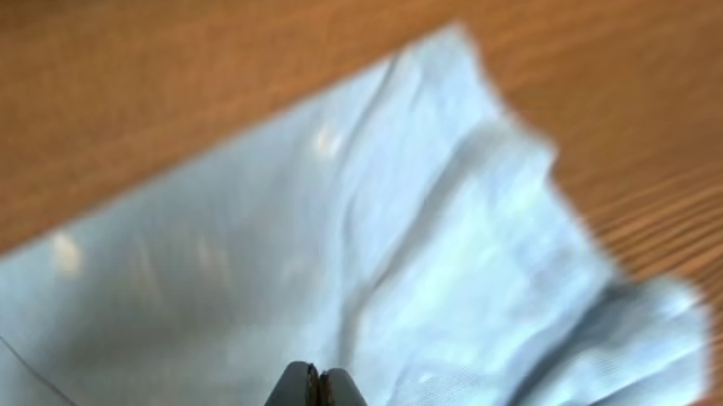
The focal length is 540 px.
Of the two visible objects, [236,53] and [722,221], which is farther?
[722,221]

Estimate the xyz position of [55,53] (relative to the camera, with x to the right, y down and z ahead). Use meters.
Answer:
(-0.095, -0.046, 0.158)

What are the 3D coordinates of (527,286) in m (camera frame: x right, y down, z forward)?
(0.053, 0.027, 0.177)

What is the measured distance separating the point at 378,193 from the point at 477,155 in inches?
1.48

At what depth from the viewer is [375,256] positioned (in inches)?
6.58

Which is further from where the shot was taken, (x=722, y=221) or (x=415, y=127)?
(x=722, y=221)

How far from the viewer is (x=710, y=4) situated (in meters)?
0.22

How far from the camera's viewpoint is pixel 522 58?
0.20 m

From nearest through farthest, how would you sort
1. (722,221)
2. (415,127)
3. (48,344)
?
(48,344)
(415,127)
(722,221)

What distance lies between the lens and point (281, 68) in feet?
0.57

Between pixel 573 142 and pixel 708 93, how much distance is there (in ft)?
0.21

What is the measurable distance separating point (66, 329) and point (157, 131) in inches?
2.47

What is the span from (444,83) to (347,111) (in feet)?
0.12

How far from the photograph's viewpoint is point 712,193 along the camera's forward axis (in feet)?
0.66

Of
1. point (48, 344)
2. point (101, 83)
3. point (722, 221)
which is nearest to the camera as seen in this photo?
point (48, 344)

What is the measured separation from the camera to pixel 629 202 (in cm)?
19.4

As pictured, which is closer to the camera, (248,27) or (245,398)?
(245,398)

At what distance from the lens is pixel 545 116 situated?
0.19 metres

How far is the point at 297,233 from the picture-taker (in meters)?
0.16

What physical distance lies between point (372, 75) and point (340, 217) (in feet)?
0.17

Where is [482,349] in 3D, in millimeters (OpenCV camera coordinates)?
(37, 45, 169)

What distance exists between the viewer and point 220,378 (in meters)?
0.15

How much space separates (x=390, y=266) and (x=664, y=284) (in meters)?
0.10
